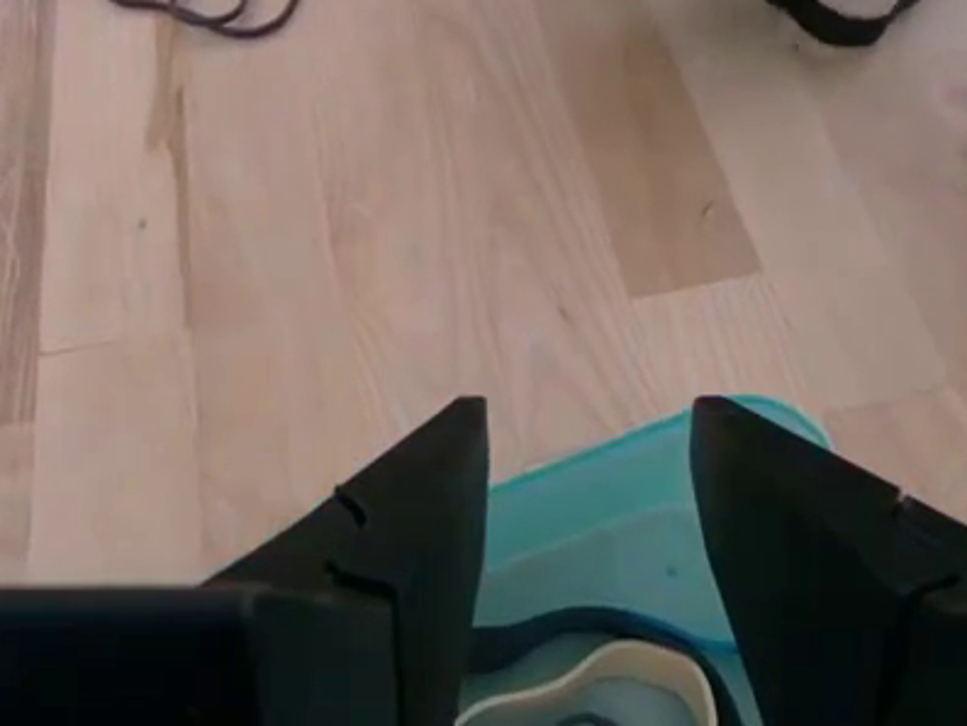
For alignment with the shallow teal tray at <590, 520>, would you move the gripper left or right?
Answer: right
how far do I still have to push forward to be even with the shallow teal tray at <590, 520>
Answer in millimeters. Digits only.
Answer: 94
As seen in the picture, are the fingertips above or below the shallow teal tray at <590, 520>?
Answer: above
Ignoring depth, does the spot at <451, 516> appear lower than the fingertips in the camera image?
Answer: yes
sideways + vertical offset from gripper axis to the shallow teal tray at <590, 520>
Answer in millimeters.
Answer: 12 to the right, then 85 down
